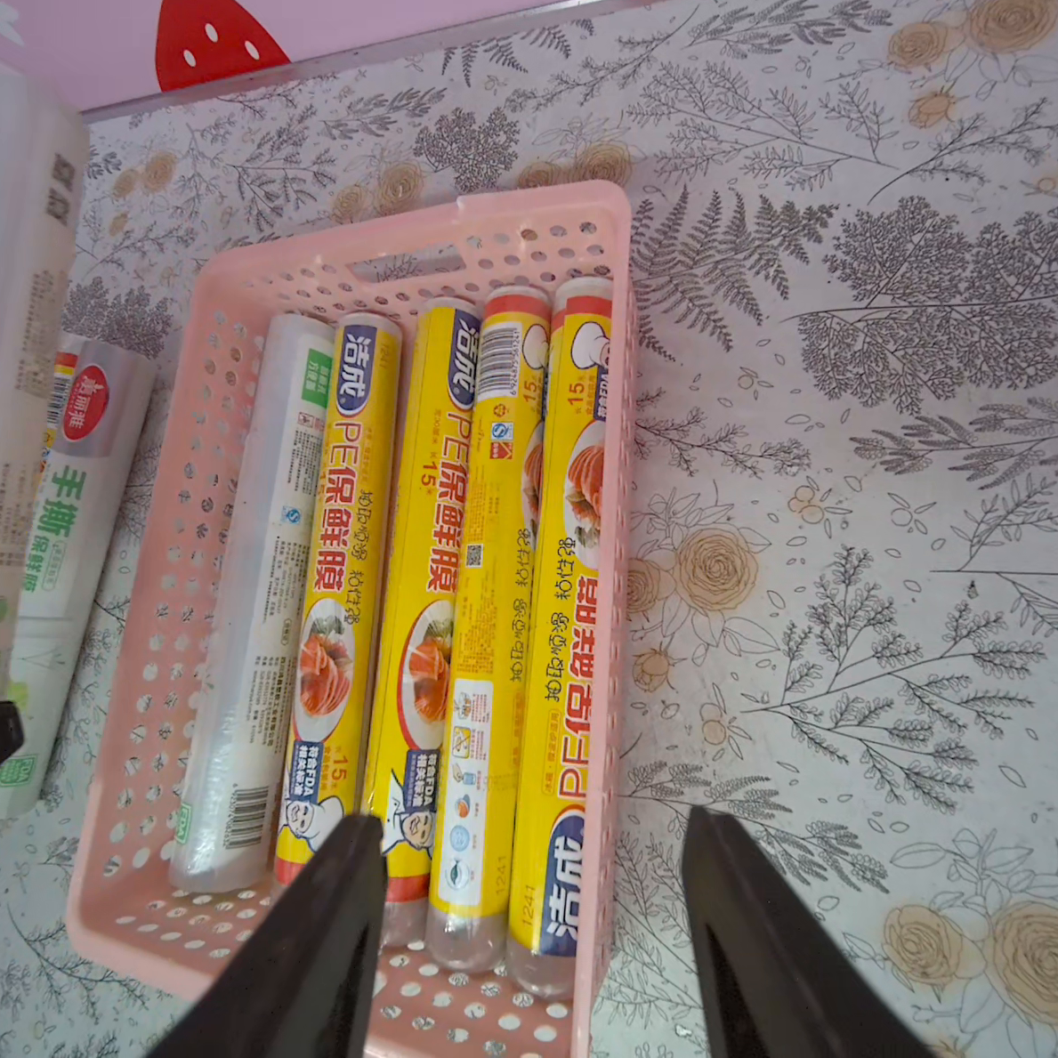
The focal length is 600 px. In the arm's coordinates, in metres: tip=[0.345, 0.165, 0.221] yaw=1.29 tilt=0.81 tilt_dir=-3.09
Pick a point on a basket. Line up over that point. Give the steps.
Basket: at (165, 546)
Going straight down, the gripper lands at: (674, 760)
Gap right in the picture: about -0.263 m
Gap up in the picture: about 0.100 m
Picture right, in the arm's axes = (cos(yaw), sin(yaw)) = (cos(1.29), sin(1.29)) = (0.277, 0.961)
Picture up, in the arm's axes = (-sin(yaw), cos(yaw)) = (-0.961, 0.277)
Move = gap right * picture right + gap up * picture up = -0.263 * (0.277, 0.961) + 0.100 * (-0.961, 0.277) = (-0.169, -0.225) m
New position = tip + move = (0.345, 0.165) + (-0.169, -0.225) = (0.176, -0.060) m
Length of the move = sqrt((-0.169)^2 + (-0.225)^2) = 0.281 m
Lined up already (within 0.02 m)? 0.281 >= 0.02, so no
